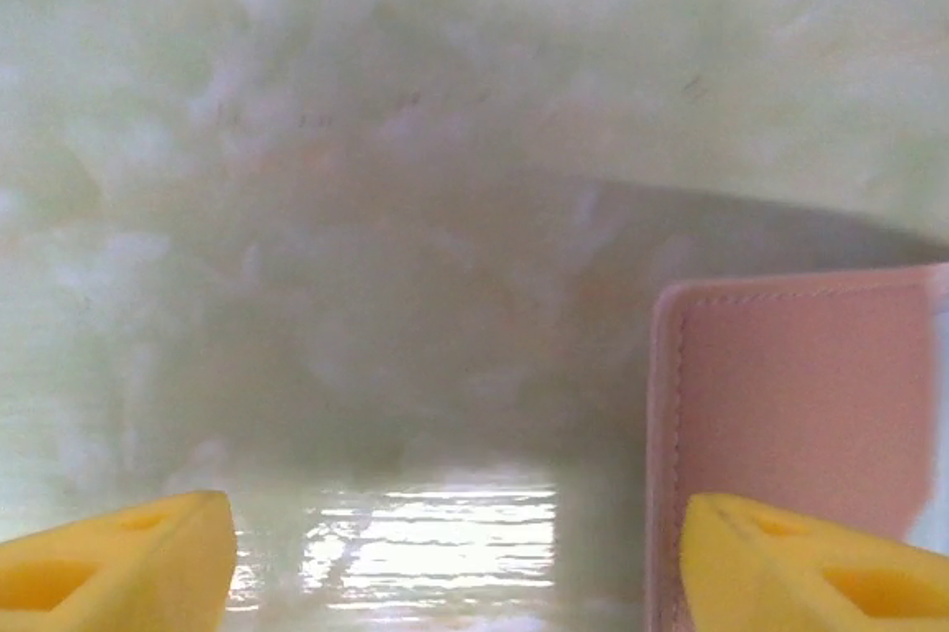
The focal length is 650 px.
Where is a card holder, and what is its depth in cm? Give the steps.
Pixel: (795, 397)
Edges: (647, 467), (934, 471)
Span in the image = √((934 - 647)² + (471 - 467)²) = 287 px
Actual span ≈ 5.5 cm
Depth = focal length × actual span / span in the image = 650 × 5.5 / 287 = 12.5 cm
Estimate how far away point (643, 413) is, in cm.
12.3
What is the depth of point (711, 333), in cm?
11.9
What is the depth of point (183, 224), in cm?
11.0
